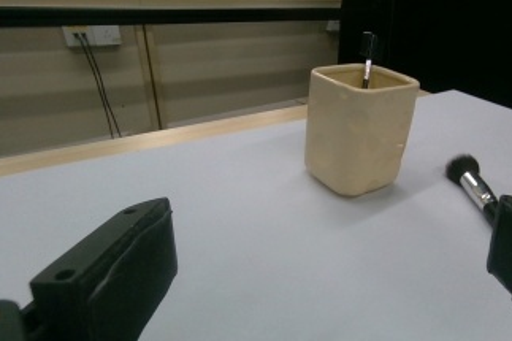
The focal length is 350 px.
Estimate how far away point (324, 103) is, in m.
0.309
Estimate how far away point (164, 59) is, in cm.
138.5
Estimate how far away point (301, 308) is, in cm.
22.9
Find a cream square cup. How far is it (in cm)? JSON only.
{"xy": [360, 118], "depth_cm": 28.8}
